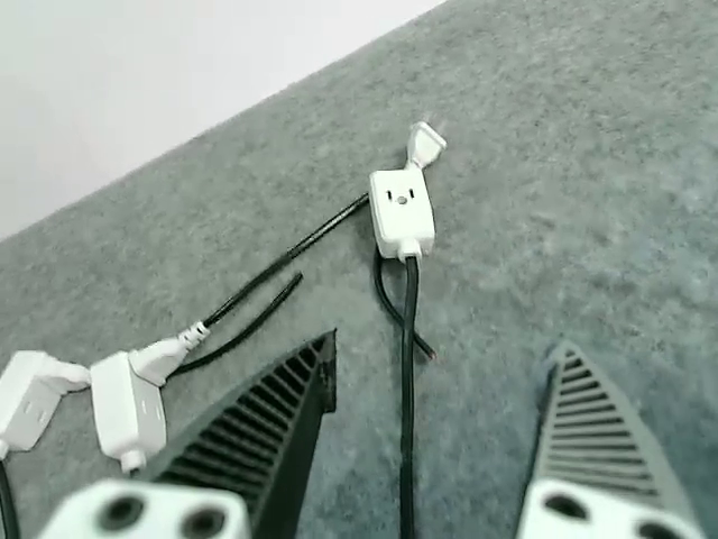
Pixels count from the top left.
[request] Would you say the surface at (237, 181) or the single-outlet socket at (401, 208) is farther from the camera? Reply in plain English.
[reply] Between the single-outlet socket at (401, 208) and the surface at (237, 181), the one that lies farther from the camera is the surface at (237, 181).
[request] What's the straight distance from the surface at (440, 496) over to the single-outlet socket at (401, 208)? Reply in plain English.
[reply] The 3D distance between the surface at (440, 496) and the single-outlet socket at (401, 208) comes to 0.132 meters.
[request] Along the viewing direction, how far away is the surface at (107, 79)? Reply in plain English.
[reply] The depth of the surface at (107, 79) is 0.378 meters.
